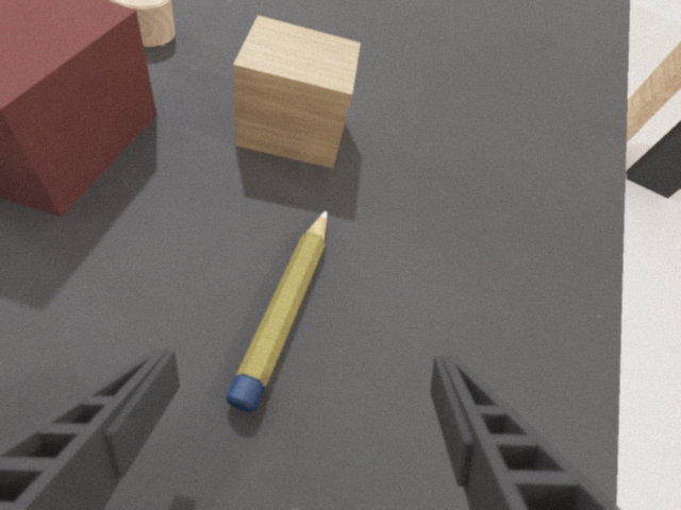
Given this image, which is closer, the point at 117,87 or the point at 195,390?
the point at 195,390

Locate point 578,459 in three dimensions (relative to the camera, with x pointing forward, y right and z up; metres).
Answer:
(0.147, 0.087, -0.075)

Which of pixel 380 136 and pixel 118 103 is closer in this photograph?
pixel 118 103

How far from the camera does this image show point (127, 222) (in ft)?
0.536

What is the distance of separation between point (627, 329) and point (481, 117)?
4.839ft

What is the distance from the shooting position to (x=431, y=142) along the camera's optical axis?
0.235 metres

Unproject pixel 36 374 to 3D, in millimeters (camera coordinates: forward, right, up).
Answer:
(126, -96, -38)

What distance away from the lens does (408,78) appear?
0.888 ft

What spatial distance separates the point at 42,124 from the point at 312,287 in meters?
0.110

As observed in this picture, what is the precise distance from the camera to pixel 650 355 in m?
1.338

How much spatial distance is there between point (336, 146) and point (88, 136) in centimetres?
10.5

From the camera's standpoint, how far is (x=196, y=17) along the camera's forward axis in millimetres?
259

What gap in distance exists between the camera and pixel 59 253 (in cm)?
15.0

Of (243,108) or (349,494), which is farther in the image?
(243,108)

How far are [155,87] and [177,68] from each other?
2.1 cm

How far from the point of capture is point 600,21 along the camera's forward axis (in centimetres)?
40.7

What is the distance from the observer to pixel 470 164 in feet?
0.760
